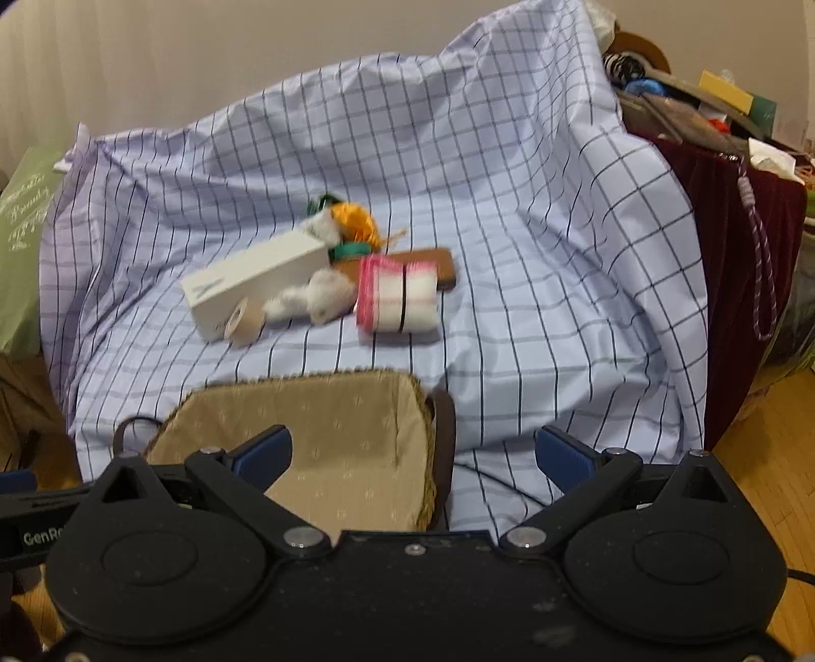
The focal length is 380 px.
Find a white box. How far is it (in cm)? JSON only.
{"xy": [287, 260], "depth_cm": 43.2}
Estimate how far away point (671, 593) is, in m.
0.036
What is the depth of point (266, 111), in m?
0.538
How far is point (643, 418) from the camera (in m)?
0.347
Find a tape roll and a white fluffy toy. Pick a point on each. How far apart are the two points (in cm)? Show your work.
Tape roll: at (244, 325), depth ≈ 37.6 cm
White fluffy toy: at (329, 295), depth ≈ 38.1 cm
Offset across the image ≈ 9.9 cm
Depth offset = 38.1 - 37.6 = 0.5 cm
Straight-line distance = √(offset across the image² + depth offset²) = √(9.9² + 0.5²) = 9.9 cm
